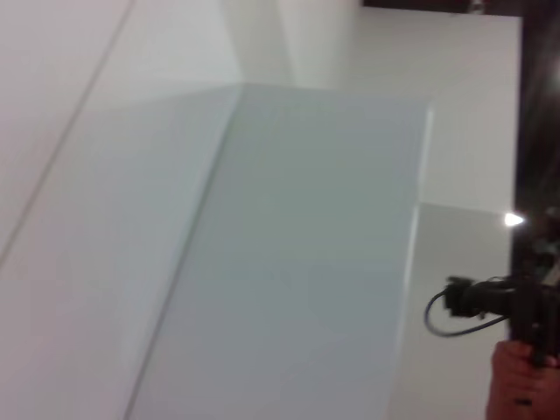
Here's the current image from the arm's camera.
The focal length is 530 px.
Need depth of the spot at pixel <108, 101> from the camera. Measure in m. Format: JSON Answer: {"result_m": 0.57}
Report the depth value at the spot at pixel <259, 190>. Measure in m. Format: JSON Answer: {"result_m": 0.82}
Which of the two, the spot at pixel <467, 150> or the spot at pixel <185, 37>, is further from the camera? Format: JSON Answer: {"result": "spot at pixel <467, 150>"}
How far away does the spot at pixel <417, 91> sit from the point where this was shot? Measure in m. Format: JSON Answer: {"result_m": 1.62}
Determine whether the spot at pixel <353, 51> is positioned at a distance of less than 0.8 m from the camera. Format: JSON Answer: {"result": false}
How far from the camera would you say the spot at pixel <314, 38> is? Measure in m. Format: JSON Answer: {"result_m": 1.31}
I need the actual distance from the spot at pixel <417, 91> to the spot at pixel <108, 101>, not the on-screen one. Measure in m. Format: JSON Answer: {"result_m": 1.24}
